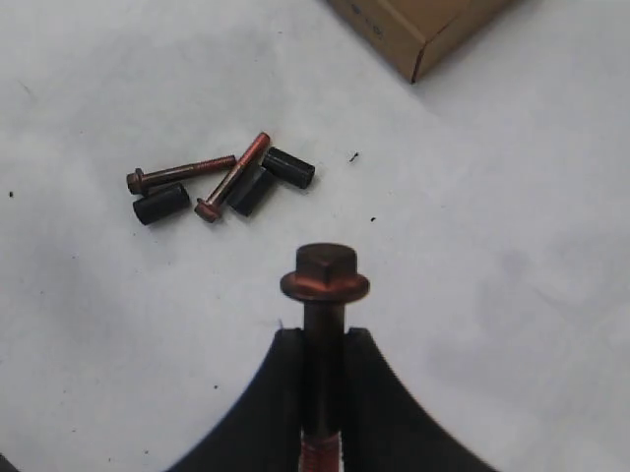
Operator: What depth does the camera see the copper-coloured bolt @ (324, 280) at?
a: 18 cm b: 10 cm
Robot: b
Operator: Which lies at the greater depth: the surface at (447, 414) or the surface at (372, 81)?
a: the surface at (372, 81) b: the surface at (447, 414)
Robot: a
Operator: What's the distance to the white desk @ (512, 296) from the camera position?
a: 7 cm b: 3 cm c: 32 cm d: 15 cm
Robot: c
